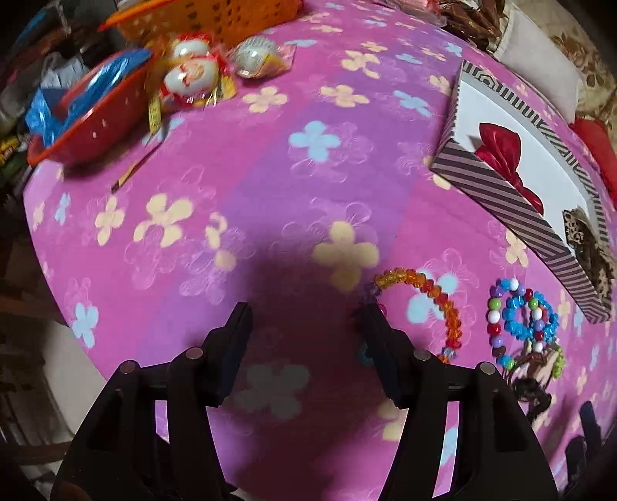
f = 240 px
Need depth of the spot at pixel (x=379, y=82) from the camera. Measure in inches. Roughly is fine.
8 in
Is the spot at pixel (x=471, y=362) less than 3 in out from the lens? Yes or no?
no
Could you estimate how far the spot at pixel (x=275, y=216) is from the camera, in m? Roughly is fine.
0.15 m
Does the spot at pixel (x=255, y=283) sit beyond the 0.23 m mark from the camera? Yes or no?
no
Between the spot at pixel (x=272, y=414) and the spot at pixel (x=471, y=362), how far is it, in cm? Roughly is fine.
13 cm
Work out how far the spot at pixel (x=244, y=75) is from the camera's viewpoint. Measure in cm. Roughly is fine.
17 cm
